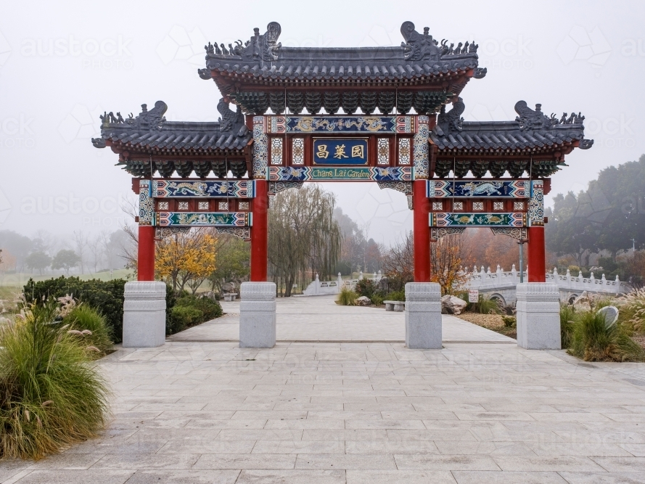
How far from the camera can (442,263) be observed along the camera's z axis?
2148 centimetres

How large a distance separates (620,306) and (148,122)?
1204cm

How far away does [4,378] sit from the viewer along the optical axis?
380cm

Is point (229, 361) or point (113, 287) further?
point (113, 287)

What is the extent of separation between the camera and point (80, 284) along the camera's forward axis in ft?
31.0

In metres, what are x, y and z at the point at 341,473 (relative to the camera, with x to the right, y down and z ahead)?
(0.13, 1.64, 3.34)

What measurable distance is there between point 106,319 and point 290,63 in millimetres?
6301

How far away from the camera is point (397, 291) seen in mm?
23211

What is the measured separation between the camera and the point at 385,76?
28.8 ft

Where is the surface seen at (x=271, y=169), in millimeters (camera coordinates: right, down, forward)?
(-1004, -1440, 9378)

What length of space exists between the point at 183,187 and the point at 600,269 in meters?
37.5

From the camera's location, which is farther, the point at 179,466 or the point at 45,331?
the point at 45,331

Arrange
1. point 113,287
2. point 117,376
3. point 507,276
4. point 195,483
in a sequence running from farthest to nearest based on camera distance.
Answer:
point 507,276, point 113,287, point 117,376, point 195,483

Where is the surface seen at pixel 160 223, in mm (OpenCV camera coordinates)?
(-3218, -363, 9485)

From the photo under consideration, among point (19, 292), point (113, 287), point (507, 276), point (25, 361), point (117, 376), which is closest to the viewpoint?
point (25, 361)

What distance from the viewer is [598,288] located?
29436 millimetres

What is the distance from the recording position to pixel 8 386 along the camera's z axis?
3814mm

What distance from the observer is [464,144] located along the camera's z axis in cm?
895

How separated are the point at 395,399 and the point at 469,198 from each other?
5019mm

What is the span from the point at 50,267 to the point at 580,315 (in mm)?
51441

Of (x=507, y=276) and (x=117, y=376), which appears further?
(x=507, y=276)

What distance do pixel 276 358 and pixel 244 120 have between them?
493 centimetres

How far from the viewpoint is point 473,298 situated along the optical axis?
56.2 feet
